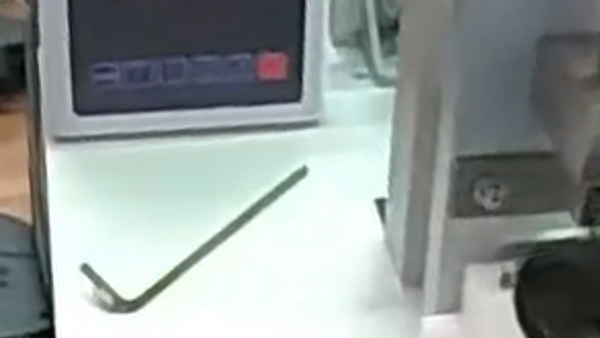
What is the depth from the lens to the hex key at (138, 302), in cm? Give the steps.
Opposite edges: (80, 272), (308, 169)
Real size across the line of sight ≈ 8.7 cm
Size in the image = √((308 - 80)² + (272 - 169)²) = 250 px
Focal length ≈ 1460 px
Distance from the camera = focal length · real size / size in the image = 1460 · 8.7 / 250 = 50.8 cm
